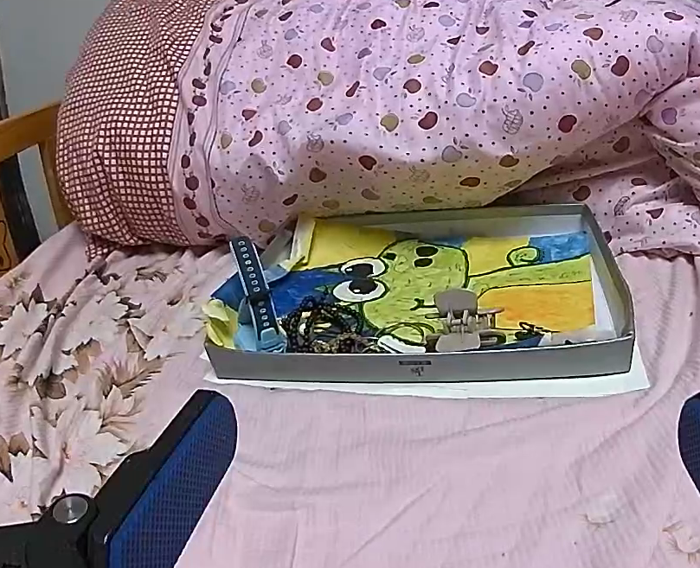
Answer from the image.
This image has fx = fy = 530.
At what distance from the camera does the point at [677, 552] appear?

around 8.6in

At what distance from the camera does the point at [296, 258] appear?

around 23.8in

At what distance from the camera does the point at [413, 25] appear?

around 22.2in

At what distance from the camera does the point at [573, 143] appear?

around 19.0in

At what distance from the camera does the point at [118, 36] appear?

around 26.5in

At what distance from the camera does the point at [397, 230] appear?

around 24.3in

